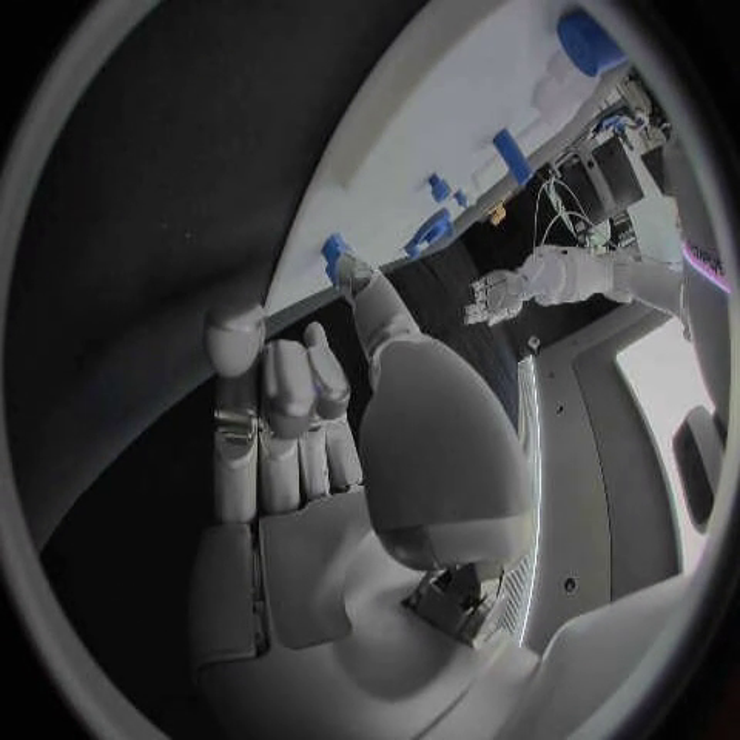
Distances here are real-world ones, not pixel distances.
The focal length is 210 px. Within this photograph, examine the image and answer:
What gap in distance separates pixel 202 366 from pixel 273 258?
10.5cm

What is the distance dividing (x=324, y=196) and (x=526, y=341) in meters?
2.969

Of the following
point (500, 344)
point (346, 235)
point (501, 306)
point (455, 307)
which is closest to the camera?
point (346, 235)

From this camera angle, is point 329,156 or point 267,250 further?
point 267,250

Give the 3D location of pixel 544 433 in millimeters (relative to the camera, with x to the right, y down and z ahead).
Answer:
(1695, 483, 1471)

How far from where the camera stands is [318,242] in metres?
0.129

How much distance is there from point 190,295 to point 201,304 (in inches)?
0.50

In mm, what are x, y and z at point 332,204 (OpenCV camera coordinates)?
(-17, -73, 101)

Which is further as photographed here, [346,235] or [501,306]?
[501,306]

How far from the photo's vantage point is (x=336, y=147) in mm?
70

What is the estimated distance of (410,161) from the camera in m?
0.087

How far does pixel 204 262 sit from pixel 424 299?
117.6 centimetres

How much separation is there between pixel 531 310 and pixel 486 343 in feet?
3.702

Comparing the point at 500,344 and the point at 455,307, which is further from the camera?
the point at 500,344

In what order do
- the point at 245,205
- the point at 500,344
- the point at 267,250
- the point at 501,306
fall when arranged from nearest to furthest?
1. the point at 245,205
2. the point at 267,250
3. the point at 501,306
4. the point at 500,344

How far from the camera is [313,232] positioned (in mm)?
115

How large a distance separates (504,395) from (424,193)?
1.921 metres

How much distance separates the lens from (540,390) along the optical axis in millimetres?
1785

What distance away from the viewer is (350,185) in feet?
0.263

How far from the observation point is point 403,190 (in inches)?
4.58

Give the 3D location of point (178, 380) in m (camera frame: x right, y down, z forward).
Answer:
(-0.152, 0.007, 0.130)

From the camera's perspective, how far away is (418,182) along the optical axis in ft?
0.377

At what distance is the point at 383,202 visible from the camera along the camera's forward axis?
11.9cm
